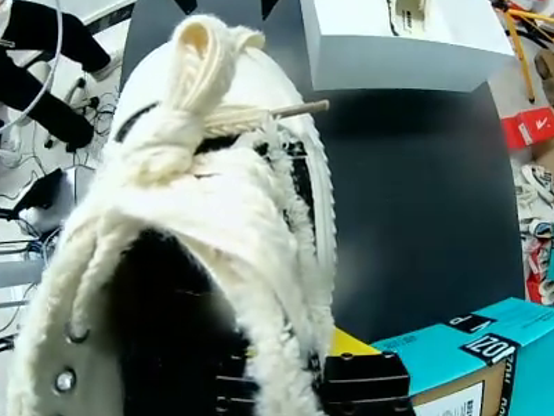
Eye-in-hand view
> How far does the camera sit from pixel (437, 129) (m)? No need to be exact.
It's 0.41 meters away.
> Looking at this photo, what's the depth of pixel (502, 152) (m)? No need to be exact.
Roughly 0.39 meters.
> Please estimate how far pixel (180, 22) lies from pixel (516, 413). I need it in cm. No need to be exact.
Best guess: 98 centimeters.
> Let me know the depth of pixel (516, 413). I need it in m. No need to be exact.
Approximately 0.29 meters.
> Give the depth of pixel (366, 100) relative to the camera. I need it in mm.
Pixel (366, 100) sits about 420 millimeters away.
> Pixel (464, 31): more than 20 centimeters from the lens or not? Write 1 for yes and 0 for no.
1
